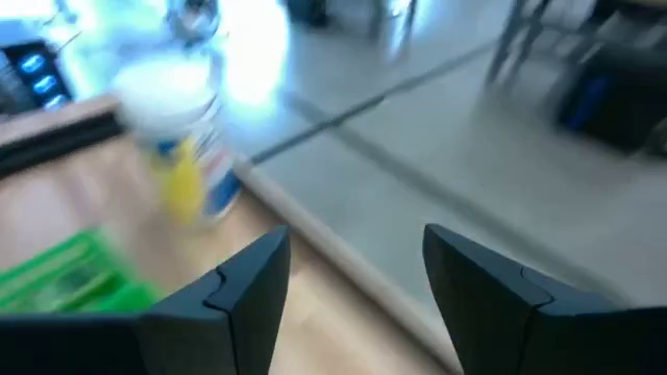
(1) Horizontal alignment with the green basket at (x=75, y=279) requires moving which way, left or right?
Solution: Looks like left.
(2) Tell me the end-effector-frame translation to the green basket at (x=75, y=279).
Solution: Move 28.9 centimetres to the left, 16.9 centimetres down and 21.1 centimetres forward.
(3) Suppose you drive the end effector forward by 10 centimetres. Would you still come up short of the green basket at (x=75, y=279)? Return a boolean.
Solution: True
